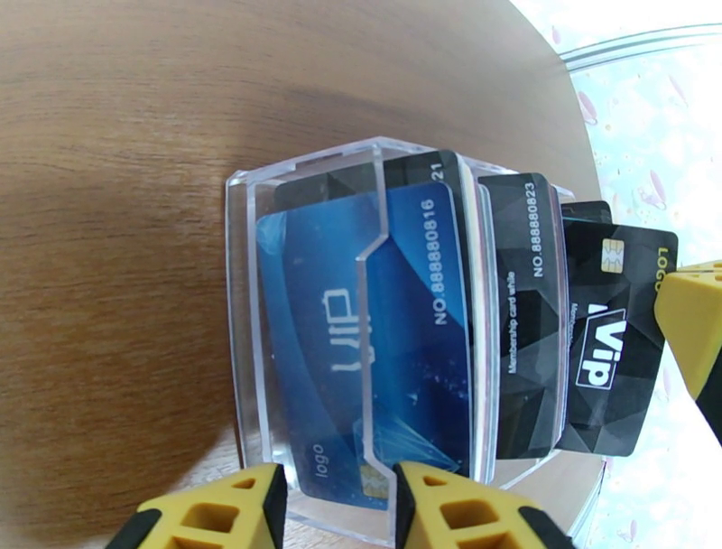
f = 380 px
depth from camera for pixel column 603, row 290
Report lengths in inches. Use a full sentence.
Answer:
The range from the camera to pixel column 603, row 290 is 4.0 in.
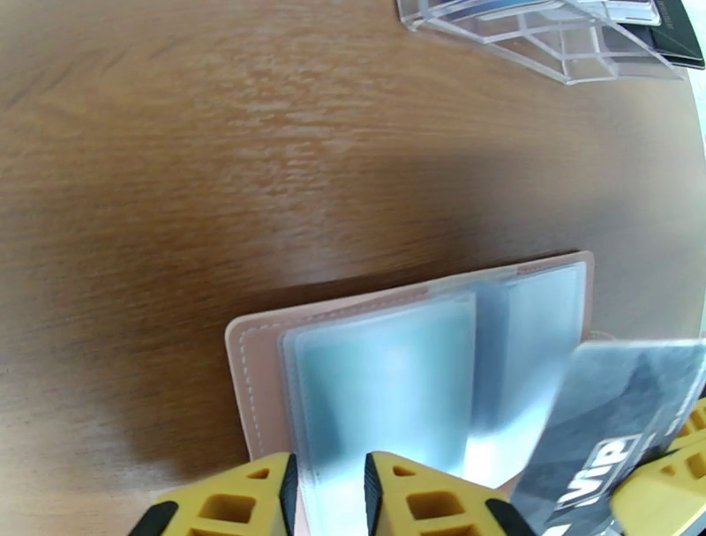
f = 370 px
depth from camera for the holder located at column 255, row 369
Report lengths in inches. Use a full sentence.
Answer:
The range from the camera to the holder located at column 255, row 369 is 3.7 in.
